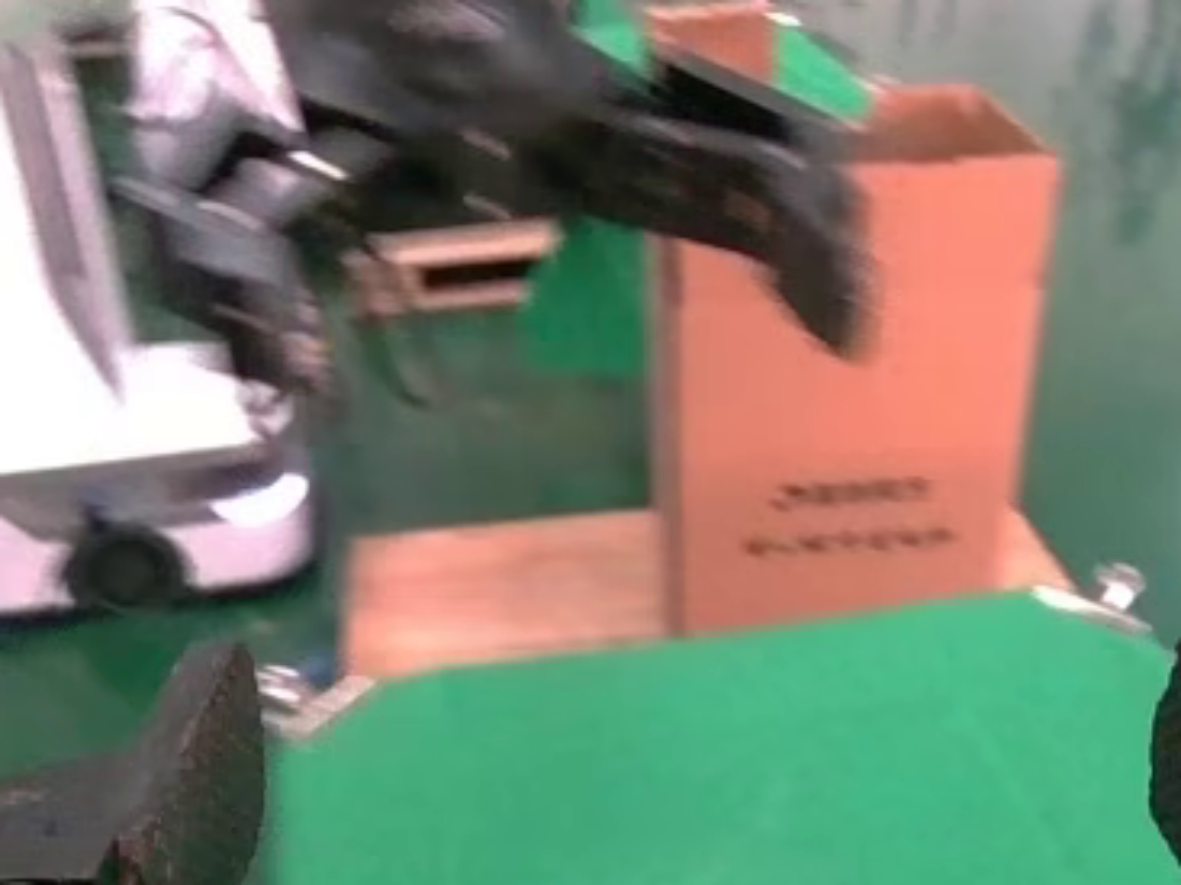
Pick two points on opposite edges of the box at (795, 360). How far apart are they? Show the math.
Real span ≈ 41.8 cm
Endpoints: (654, 360), (1034, 360)
Span in the image = 1034 − 654 = 380 px
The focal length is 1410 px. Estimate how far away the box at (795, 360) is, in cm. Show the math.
Distance from the camera = focal length × real span / span in the image = 1410 × 41.8 / 380 = 155.1 cm
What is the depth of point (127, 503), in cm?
225.6
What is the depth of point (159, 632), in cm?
236.1
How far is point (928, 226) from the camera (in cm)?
144.2
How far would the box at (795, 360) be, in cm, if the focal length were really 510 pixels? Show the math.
Distance from the camera = focal length × real span / span in the image = 510 × 41.8 / 380 = 56.1 cm
